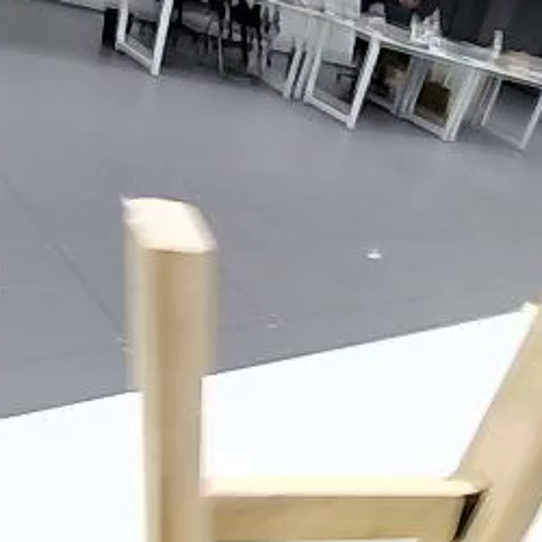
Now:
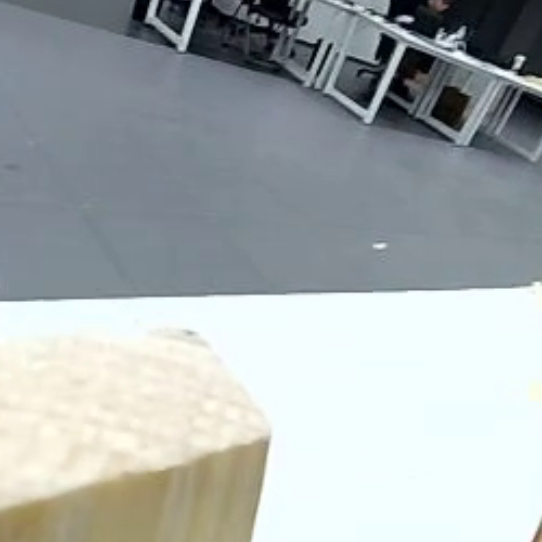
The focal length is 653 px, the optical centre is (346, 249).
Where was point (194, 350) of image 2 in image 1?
moved
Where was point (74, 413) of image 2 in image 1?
out of view
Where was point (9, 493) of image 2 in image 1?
out of view
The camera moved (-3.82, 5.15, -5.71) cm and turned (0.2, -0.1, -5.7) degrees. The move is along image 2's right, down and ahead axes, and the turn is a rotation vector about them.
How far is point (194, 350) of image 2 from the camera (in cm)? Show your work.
Match in image 1: it moved, so can't triangulate
Depth ≈ 7.7 cm
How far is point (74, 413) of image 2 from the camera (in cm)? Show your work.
Match in image 1: out of view, so can't triangulate
Depth ≈ 6.1 cm
